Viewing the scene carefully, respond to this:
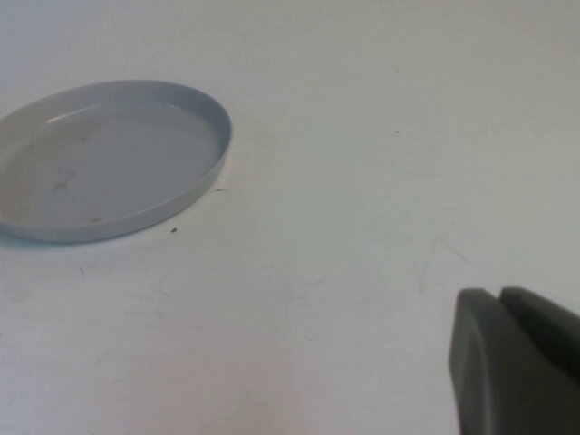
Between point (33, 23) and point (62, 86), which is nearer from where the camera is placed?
point (62, 86)

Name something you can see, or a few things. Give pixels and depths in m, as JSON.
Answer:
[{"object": "grey-blue plate", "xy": [110, 159], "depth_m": 0.396}]

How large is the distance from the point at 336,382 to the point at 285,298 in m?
0.06

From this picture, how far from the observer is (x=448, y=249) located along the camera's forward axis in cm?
31.2

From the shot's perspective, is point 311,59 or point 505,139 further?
point 311,59

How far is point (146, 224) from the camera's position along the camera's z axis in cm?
33.2

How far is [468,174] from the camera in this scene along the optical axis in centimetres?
36.7

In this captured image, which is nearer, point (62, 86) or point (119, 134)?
point (119, 134)

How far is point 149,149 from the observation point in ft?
1.32

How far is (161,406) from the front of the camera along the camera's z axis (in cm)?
24.2

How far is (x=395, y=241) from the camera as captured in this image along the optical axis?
0.32 meters

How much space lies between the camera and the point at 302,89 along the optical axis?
0.47 m

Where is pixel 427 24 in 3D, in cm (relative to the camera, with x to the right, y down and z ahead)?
(15.2, -20.9, 57.6)

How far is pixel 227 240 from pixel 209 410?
0.365 ft

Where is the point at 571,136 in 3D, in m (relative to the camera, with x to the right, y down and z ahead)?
(0.209, -0.063, 0.398)

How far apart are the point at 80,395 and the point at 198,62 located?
1.182 ft

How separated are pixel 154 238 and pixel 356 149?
0.528 ft

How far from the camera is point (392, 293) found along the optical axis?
0.945 ft
